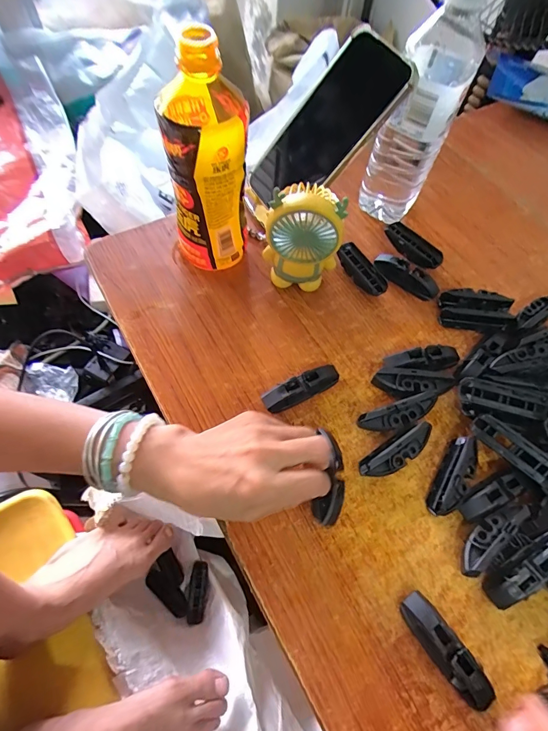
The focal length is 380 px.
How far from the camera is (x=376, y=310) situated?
0.400m

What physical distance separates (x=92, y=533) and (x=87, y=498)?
0.136 ft

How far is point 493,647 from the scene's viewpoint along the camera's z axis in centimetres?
26.7

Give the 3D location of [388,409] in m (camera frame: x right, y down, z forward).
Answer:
(0.097, 0.038, 0.324)

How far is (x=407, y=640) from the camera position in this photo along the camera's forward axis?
0.266 metres

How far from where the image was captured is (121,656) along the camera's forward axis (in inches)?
15.98

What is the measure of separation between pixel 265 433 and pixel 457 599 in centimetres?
18.8

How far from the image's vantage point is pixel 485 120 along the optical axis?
583 mm

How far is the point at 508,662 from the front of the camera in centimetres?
26.3

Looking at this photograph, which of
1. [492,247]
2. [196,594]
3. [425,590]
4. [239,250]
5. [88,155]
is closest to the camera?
[425,590]

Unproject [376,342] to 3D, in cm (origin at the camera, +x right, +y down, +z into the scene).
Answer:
(10.2, -2.3, 37.9)

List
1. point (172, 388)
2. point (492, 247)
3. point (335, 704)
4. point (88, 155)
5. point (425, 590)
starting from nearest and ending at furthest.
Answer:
point (335, 704) → point (425, 590) → point (172, 388) → point (492, 247) → point (88, 155)

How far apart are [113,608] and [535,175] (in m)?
0.766

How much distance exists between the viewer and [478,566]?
0.272 meters

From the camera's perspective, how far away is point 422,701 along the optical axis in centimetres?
25.0

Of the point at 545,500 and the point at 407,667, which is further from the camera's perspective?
the point at 545,500

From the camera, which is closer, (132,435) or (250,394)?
(132,435)

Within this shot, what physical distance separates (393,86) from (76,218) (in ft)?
1.968

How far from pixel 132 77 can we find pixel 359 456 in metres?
0.748

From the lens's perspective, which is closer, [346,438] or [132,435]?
[132,435]

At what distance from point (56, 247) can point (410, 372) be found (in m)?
0.632

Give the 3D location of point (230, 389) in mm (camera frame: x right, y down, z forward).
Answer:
(-39, 22, 344)

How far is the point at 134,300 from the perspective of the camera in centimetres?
38.2
